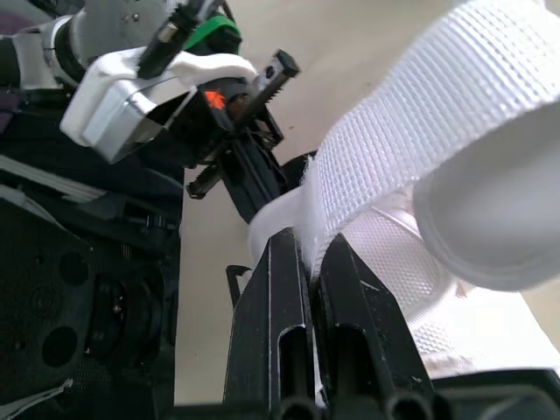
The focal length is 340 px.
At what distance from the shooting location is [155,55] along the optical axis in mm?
122

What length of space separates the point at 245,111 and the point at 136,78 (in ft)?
0.172

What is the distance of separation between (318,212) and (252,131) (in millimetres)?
126

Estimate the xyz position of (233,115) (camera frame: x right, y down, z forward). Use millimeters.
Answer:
(-23, -49, 166)

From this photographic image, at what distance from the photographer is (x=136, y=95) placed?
12.2cm

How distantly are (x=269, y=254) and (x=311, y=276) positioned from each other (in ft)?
0.039

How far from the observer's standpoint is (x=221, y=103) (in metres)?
0.166

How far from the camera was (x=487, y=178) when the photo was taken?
8.8 cm

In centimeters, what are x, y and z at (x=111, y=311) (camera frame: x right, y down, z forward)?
(-16.7, 9.4, 33.1)

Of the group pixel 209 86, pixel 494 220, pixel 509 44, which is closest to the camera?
pixel 509 44

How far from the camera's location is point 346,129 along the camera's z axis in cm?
6.9

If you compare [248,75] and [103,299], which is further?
[103,299]

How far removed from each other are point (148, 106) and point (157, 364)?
317 millimetres

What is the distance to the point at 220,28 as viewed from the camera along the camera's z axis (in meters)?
0.180

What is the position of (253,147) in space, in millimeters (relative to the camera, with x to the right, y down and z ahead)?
(-14, -35, 177)

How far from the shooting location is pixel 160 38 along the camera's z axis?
4.67 inches

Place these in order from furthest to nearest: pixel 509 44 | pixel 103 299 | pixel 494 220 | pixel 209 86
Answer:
pixel 103 299 → pixel 209 86 → pixel 494 220 → pixel 509 44

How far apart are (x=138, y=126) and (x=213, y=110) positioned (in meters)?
0.042

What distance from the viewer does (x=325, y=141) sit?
7.4 cm

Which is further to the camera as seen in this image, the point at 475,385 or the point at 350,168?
the point at 475,385

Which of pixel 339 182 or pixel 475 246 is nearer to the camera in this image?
pixel 339 182

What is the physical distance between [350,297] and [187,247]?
9.62 inches

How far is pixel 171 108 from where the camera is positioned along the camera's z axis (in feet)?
0.494
